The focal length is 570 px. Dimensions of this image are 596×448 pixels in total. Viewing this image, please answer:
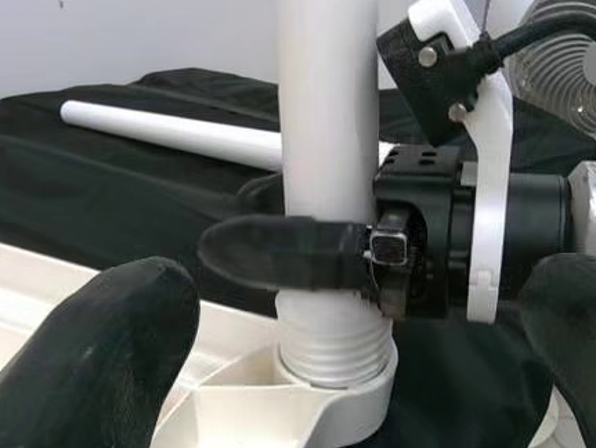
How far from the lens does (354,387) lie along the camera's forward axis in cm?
23.1

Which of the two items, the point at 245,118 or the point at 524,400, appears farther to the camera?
the point at 245,118

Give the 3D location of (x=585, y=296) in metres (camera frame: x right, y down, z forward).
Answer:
(0.043, 0.011, 0.083)

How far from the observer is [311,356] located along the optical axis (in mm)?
226

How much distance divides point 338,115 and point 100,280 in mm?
128

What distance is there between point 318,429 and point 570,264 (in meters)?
0.15

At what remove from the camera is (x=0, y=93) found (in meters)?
0.59

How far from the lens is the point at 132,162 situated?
473mm

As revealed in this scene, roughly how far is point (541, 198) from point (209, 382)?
0.479ft

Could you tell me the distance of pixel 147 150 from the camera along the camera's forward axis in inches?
19.37

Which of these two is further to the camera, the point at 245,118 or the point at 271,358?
the point at 245,118

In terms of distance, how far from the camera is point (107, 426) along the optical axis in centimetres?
6.6

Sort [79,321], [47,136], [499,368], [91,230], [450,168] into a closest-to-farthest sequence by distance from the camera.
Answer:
1. [79,321]
2. [450,168]
3. [499,368]
4. [91,230]
5. [47,136]

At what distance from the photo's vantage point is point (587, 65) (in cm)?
67.0

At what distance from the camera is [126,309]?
0.251ft

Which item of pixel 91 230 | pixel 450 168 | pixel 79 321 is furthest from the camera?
pixel 91 230

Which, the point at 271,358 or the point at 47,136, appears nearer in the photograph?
the point at 271,358

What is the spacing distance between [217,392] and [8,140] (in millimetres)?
370

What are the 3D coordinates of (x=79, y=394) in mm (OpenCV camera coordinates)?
(-24, 19, 62)

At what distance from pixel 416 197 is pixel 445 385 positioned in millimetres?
119

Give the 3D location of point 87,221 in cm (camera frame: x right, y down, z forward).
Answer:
(-14.5, -0.1, 39.8)

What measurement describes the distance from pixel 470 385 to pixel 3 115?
497 millimetres

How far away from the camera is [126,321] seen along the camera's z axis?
7.4 cm
